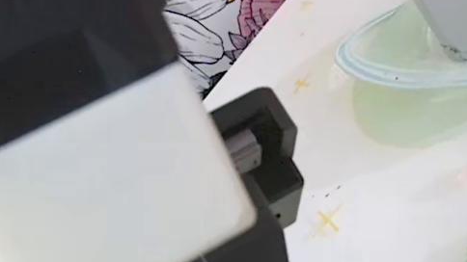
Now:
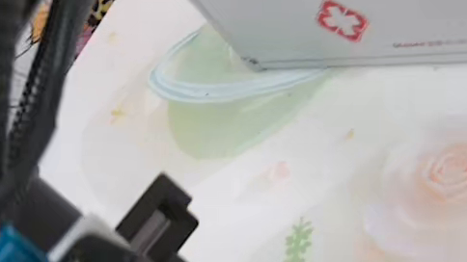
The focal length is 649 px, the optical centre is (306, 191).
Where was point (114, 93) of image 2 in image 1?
[300, 62]
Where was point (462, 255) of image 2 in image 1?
out of view
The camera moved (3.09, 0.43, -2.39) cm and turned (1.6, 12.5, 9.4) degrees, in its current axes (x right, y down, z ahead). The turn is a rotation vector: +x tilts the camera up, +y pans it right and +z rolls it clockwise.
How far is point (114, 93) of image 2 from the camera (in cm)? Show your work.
Match in image 1: (300, 62)
Lens distortion: small, but non-square pixels can throw off triangulation
Depth ≈ 67.6 cm
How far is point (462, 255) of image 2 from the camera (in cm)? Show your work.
Match in image 1: out of view, so can't triangulate
Depth ≈ 36.4 cm
